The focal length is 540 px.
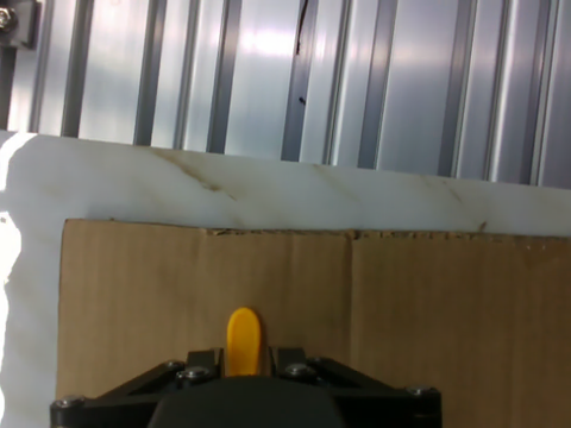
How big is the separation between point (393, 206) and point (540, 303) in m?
0.084

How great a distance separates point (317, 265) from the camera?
0.272 meters

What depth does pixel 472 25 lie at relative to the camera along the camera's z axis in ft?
0.918

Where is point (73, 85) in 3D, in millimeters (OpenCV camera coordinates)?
(-115, -70, 285)

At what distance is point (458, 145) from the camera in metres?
0.280

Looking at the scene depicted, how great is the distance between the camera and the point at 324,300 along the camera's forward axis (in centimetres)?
27.2

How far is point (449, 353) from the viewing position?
0.887 feet

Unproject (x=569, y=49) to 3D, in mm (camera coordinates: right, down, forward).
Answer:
(142, -83, 278)

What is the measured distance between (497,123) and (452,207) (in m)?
0.049

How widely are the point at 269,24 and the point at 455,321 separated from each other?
17.9 centimetres

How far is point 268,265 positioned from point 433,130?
0.109m

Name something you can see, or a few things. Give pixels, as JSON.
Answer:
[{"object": "yellow handle", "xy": [243, 334]}]

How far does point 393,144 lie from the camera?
0.281 meters

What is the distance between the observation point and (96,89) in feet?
0.934

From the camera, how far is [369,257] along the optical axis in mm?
272
